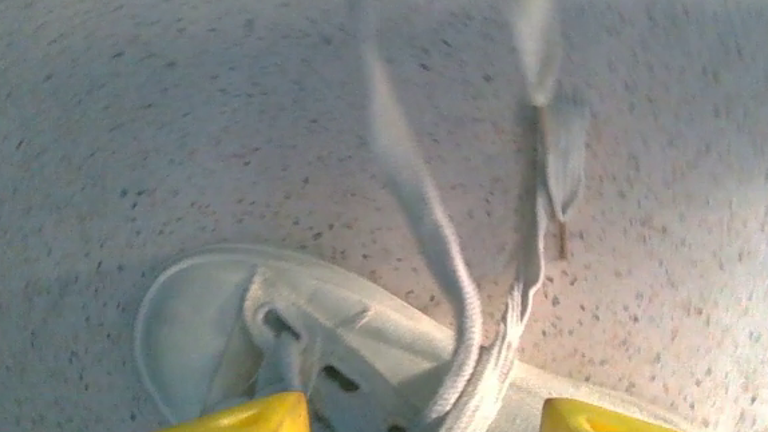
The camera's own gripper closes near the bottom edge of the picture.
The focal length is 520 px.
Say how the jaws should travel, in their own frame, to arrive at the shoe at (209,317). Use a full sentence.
The TCP reaches the shoe at (209,317) after a tool-frame translation of 8.0 centimetres left, 4.3 centimetres down and 9.0 centimetres forward.
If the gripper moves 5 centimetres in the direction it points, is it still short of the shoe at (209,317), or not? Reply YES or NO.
YES.
